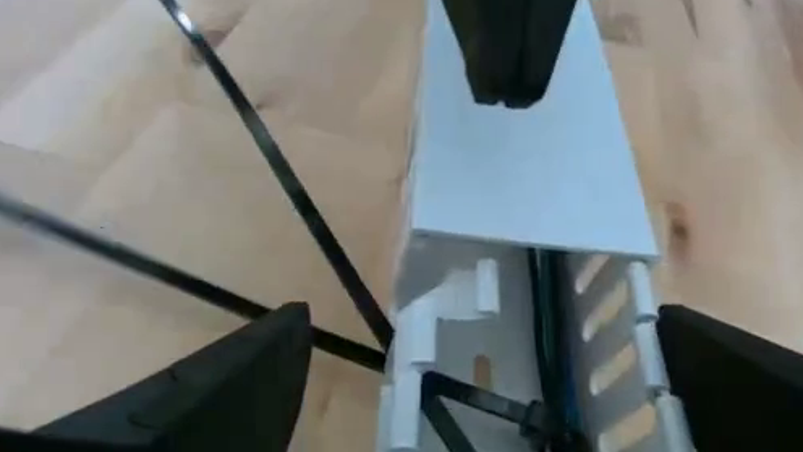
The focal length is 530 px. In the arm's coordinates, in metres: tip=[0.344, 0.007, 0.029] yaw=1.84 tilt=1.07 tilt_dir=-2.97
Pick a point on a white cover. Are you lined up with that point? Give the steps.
White cover: pixel (526, 170)
Where the gripper would land if it went straight down: (463, 387)
Gap right in the image ≈ 0.005 m
Gap up in the image ≈ 0.029 m
Image right, in the arm's axes = (cos(yaw), sin(yaw)) = (cos(1.84), sin(1.84)) = (-0.266, 0.964)
Image up, in the arm's axes = (-sin(yaw), cos(yaw)) = (-0.964, -0.266)
Move = gap right · image right + gap up · image up = 0.005 · (-0.266, 0.964) + 0.029 · (-0.964, -0.266) = (-0.029, -0.003) m
Goal = tip + move = (0.344, 0.007) + (-0.029, -0.003) = (0.315, 0.004) m
Distance to move = √((-0.029)² + (-0.003)²) = 0.029 m
Lined up (within 0.02 m)? 0.029 ≥ 0.02, so no
